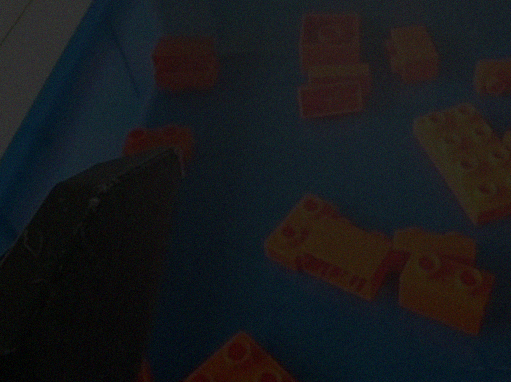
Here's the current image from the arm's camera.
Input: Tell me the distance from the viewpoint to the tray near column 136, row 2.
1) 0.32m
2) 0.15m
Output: 1
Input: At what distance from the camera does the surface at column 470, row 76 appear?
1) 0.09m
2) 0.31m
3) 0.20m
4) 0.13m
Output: 2
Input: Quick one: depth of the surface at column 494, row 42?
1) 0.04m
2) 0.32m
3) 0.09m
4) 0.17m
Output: 2
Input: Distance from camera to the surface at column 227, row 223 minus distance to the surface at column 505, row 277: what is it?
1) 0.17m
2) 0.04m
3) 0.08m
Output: 2
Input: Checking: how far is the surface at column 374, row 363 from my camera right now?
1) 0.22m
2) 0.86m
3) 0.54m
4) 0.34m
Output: 1
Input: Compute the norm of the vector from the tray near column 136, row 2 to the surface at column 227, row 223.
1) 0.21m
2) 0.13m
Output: 2
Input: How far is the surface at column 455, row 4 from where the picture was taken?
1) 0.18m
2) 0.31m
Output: 2
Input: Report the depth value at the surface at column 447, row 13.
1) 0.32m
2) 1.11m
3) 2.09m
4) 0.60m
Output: 1
